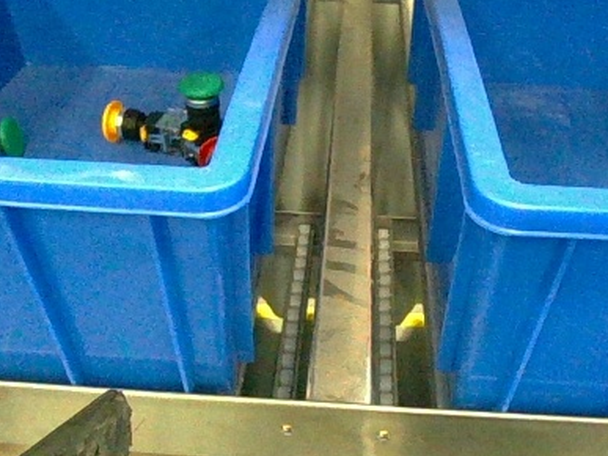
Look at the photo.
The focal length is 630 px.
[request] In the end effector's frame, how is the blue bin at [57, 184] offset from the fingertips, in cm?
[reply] Left: 11.7 centimetres, then down: 2.5 centimetres, then forward: 16.0 centimetres
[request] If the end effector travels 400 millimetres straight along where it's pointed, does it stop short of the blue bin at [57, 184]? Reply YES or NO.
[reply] NO
